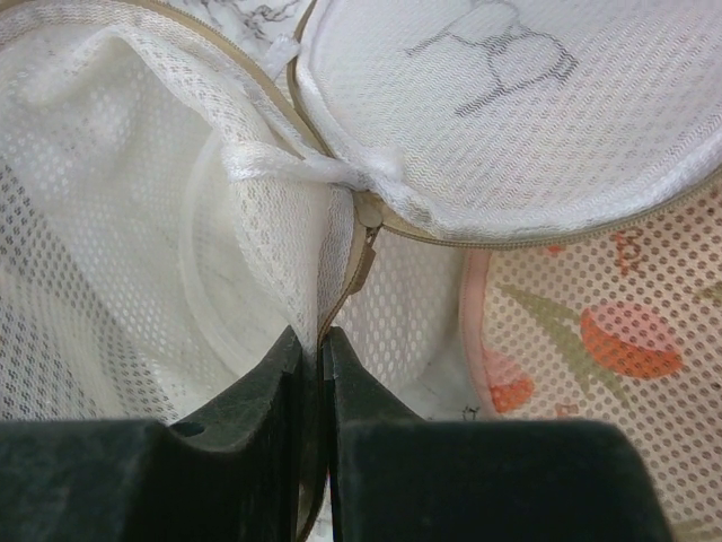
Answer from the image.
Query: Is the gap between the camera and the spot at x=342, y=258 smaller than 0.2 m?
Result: yes
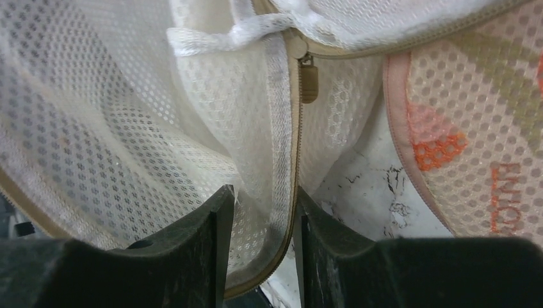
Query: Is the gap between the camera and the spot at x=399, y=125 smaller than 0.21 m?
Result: yes
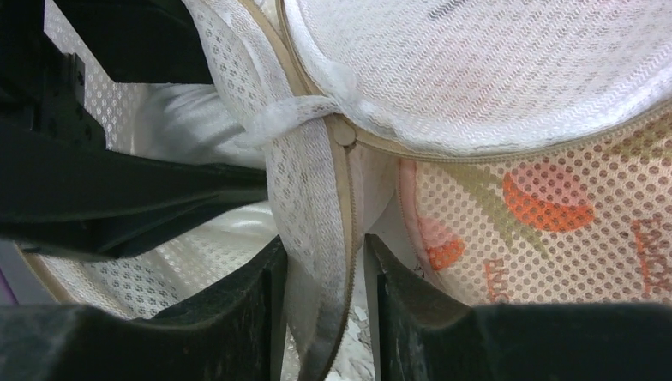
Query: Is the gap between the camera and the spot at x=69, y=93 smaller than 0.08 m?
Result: no
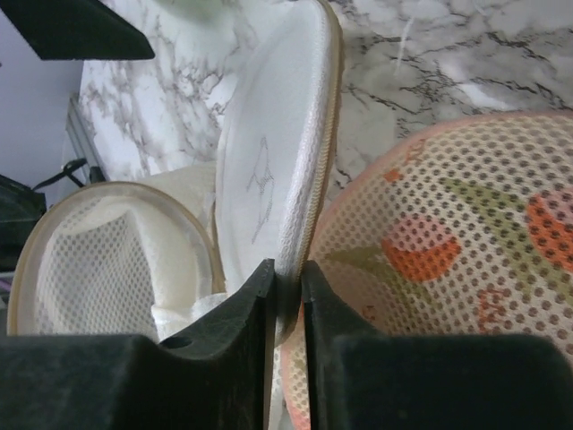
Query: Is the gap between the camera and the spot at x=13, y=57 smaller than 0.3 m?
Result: no
